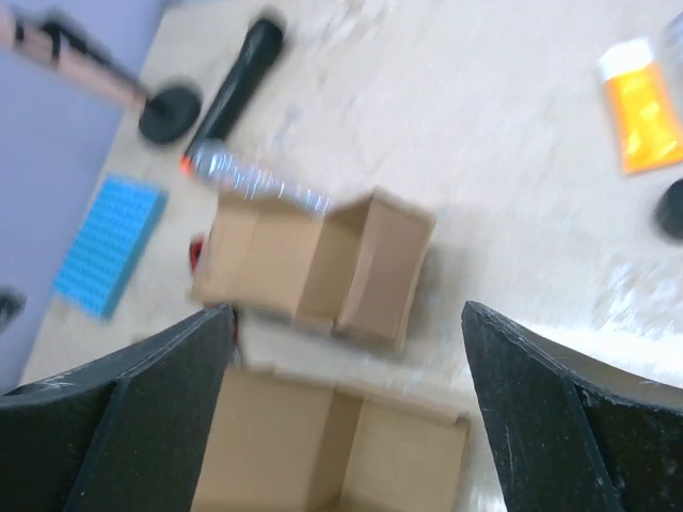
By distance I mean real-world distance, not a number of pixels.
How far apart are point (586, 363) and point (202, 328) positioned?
0.324 ft

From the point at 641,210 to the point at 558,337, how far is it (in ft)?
0.417

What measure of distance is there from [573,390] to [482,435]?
0.301 metres

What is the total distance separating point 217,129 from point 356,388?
1.261ft

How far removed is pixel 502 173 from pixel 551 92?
96 millimetres

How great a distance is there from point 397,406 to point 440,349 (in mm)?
65

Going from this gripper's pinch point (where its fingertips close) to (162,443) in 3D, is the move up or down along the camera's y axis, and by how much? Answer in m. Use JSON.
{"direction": "down", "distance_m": 0.024}

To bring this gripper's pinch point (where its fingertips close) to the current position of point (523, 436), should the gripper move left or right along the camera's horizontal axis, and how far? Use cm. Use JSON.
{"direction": "right", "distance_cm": 4.3}

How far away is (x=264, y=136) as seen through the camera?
1.806 ft

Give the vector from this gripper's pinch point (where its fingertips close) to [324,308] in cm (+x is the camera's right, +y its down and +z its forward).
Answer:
(-2.3, 2.7, 26.1)

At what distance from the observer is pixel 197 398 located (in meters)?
0.118

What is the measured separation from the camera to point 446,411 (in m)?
0.361

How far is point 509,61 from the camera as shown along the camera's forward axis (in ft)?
1.433

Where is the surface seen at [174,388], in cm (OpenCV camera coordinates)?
(-4.3, 3.1, 10.2)

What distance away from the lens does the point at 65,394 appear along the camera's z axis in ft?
0.226

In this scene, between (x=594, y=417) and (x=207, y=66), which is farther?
(x=207, y=66)

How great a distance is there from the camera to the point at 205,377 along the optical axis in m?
0.123

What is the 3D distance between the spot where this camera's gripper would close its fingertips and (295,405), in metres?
0.206

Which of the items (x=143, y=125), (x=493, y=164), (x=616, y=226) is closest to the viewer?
(x=616, y=226)

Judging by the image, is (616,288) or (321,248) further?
(321,248)

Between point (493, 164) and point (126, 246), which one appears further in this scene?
point (126, 246)

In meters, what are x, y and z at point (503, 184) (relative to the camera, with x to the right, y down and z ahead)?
(0.147, -0.075, 0.401)

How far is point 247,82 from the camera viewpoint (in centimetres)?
56.0

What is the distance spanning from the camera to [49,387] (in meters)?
0.074

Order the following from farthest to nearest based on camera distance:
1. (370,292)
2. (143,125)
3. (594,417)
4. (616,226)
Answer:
(143,125), (616,226), (370,292), (594,417)

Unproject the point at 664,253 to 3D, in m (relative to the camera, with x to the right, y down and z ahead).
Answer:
(0.250, -0.007, 0.330)

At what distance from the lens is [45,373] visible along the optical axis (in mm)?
587
